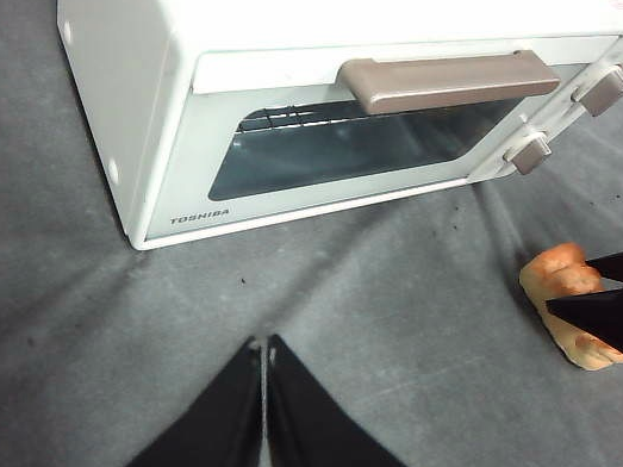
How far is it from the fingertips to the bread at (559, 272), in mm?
about 415 millimeters
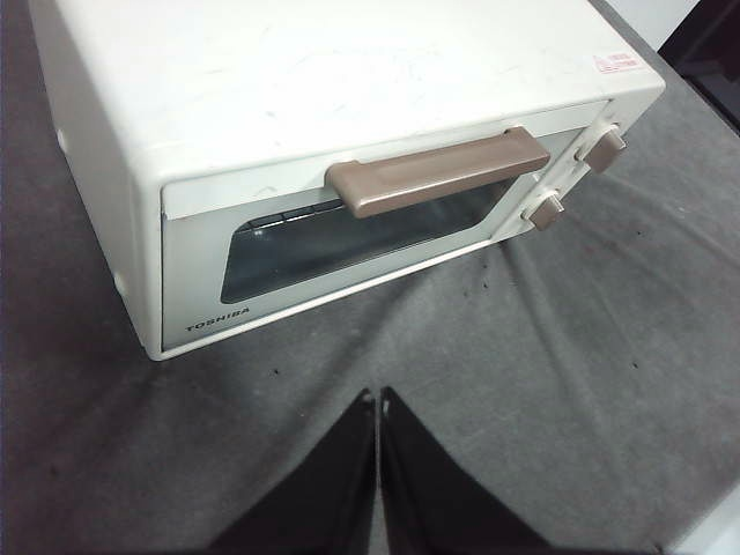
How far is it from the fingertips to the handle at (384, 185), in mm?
about 144 millimeters
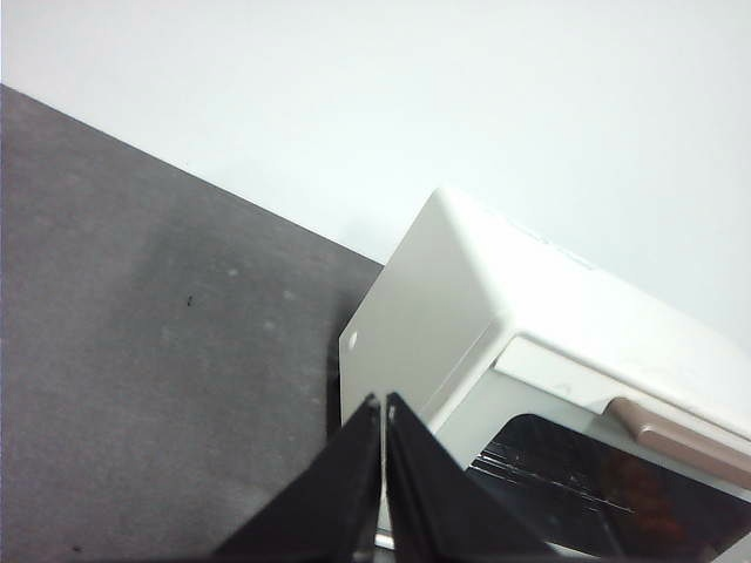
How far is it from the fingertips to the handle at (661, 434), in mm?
about 211 millimeters
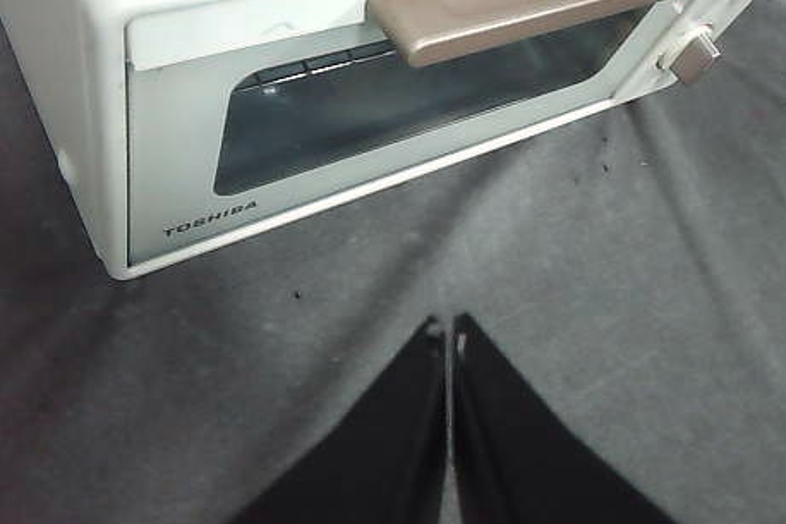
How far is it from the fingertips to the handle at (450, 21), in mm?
about 145 millimeters
